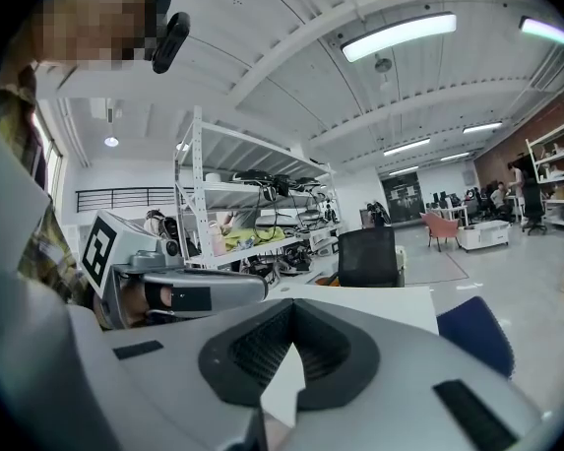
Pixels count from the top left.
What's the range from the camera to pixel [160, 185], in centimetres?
Around 539.9cm.
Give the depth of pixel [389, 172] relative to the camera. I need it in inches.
Around 176.2in.
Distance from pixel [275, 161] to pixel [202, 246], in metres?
Around 1.221m.
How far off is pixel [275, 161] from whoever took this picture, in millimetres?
Around 1568mm.
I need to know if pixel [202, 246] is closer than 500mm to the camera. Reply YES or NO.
NO.
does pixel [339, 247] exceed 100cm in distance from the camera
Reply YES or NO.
YES.
